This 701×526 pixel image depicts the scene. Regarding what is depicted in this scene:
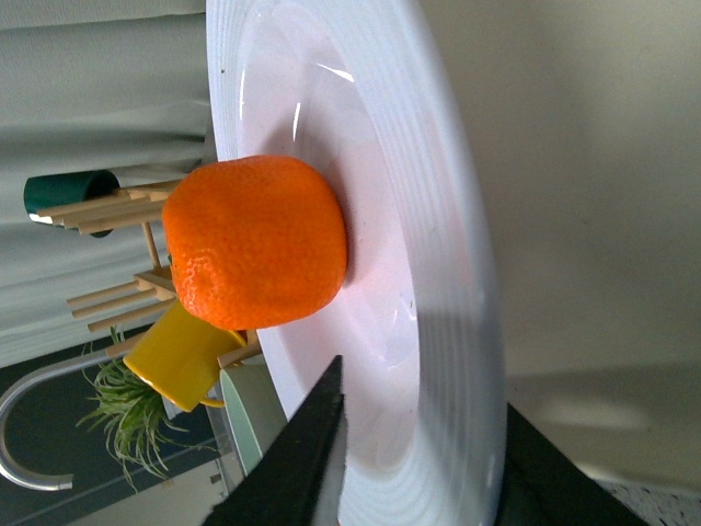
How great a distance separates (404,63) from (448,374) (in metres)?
0.055

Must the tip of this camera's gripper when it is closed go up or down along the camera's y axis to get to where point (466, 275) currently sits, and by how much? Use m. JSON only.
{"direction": "up", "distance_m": 0.021}

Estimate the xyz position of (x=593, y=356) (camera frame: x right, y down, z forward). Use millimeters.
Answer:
(56, 21, 101)

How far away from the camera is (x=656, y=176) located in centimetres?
7.8

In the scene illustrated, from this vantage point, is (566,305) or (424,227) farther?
(566,305)

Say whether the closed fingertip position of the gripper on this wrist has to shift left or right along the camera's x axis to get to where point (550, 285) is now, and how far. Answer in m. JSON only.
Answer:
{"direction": "right", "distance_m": 0.042}

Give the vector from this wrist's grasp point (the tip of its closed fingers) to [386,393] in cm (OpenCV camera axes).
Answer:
(0.6, 2.8, 7.3)

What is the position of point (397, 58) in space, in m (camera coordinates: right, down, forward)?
(0.008, -0.035, 0.072)

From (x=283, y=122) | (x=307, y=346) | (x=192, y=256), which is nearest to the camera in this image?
(x=192, y=256)

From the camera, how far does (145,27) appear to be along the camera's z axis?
0.960 ft

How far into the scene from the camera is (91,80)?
0.326 meters

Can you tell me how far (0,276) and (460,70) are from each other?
746 mm

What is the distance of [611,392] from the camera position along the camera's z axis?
0.321ft

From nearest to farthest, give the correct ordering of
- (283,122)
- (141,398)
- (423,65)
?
(423,65) → (283,122) → (141,398)

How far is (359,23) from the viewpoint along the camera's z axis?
79 mm

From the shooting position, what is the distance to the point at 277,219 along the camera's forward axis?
0.536ft

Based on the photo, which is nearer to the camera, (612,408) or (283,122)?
(612,408)

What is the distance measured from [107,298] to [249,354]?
275mm

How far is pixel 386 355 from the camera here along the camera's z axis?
181 millimetres

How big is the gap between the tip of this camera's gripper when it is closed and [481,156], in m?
0.061

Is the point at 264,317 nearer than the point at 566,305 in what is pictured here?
No

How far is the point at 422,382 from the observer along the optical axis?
0.091m

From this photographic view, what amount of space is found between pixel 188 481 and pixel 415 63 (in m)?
0.071

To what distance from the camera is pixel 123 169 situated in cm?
49.4

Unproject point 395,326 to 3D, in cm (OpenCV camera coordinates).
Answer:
(1.7, 2.2, 16.9)

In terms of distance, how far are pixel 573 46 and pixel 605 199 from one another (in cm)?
3.1

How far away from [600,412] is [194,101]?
40.5cm
